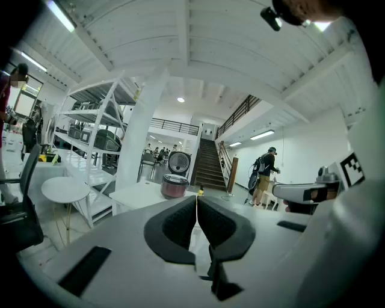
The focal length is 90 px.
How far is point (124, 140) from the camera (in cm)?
106.3
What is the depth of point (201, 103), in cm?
612.9
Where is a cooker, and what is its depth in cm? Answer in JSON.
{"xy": [175, 186], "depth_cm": 71.9}
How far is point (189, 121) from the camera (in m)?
6.547
